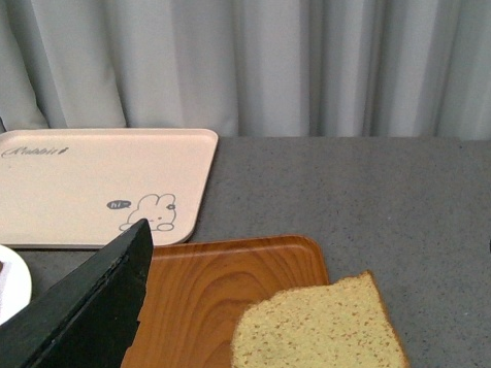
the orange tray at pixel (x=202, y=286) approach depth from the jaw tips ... 8.6 in
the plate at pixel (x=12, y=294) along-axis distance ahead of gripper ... 7.5 in
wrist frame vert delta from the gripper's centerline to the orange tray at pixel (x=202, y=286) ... 11.2 in down
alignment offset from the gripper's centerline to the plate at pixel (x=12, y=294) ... 10.7 in left / 10.4 in down
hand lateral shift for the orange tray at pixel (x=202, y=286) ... 3.6 in left
